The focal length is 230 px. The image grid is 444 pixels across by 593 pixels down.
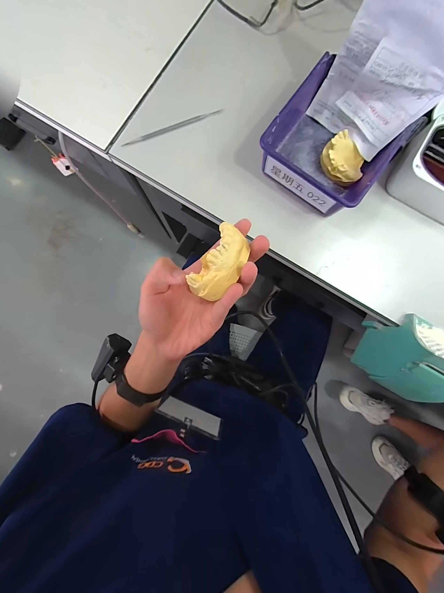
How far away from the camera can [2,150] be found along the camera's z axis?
1.290m

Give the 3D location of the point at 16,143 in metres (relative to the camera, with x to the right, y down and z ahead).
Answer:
(-1.075, -0.799, 1.201)

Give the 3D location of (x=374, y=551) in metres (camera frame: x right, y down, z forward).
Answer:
(0.227, 0.379, 0.341)

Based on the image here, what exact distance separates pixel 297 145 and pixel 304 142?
12mm

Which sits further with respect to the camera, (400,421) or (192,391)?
(400,421)

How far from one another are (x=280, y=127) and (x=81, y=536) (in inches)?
19.29

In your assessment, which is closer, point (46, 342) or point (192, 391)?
point (192, 391)

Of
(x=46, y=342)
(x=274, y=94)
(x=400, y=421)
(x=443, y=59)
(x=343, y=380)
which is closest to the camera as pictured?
(x=443, y=59)

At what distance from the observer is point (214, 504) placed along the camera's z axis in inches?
8.59

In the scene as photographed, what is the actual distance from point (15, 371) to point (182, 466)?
151.7 cm

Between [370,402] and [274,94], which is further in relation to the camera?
[370,402]

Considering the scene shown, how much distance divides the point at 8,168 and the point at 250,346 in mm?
1723

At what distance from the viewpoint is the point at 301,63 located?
0.382 m

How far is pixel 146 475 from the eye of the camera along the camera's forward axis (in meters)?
0.238

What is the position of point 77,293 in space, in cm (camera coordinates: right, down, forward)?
(-82.7, -1.7, 131.6)

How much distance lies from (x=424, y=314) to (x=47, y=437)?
59.8cm

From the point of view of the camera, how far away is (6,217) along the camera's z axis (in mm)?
1409

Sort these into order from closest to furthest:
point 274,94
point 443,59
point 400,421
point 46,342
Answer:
1. point 443,59
2. point 274,94
3. point 400,421
4. point 46,342

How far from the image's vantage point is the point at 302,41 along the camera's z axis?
39.0 cm

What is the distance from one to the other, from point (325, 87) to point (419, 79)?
0.119m

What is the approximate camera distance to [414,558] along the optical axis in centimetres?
32.7

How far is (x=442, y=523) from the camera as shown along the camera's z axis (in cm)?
33.2

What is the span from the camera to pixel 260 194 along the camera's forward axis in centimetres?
36.8
